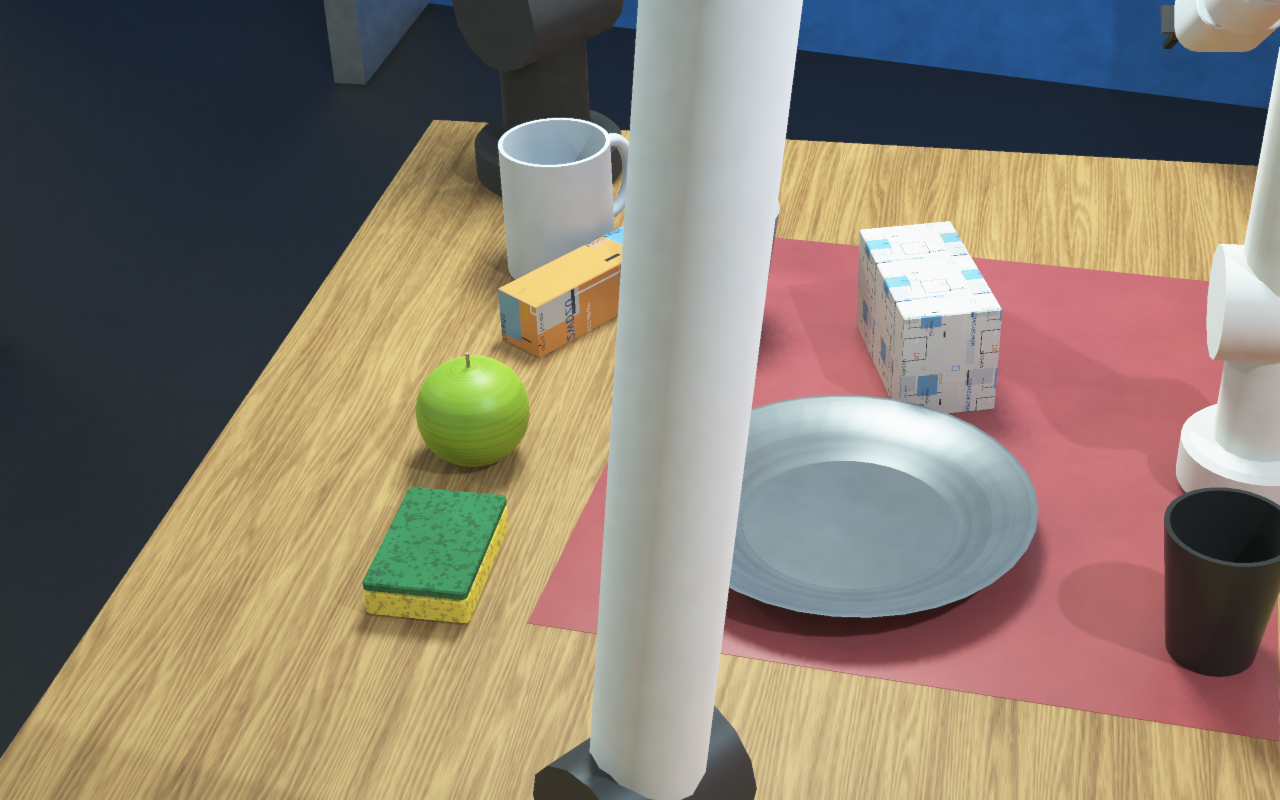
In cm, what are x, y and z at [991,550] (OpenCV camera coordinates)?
(20.7, 8.9, 110.4)

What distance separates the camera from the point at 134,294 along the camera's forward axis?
3033 mm

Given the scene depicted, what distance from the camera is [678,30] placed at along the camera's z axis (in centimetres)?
56.8

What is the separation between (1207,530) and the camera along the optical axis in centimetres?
103.9

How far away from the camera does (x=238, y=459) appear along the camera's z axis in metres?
1.235

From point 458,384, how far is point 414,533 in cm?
11.0

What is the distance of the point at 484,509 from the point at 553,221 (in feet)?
1.014

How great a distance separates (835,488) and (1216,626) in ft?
0.865

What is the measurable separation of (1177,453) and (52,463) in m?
1.855

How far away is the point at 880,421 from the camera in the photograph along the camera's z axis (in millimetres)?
1218

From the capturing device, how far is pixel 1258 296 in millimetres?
1073

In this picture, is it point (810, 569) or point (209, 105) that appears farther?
point (209, 105)

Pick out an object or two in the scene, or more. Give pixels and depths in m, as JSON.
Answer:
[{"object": "plate", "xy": [875, 507], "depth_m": 1.161}, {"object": "mug", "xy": [557, 194], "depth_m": 1.362}]

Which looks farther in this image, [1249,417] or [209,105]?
[209,105]

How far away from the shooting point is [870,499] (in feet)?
3.831

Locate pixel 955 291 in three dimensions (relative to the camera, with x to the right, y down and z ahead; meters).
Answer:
(0.207, -0.071, 1.231)

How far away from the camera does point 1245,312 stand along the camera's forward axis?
3.524ft

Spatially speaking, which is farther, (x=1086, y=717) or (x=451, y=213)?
(x=451, y=213)
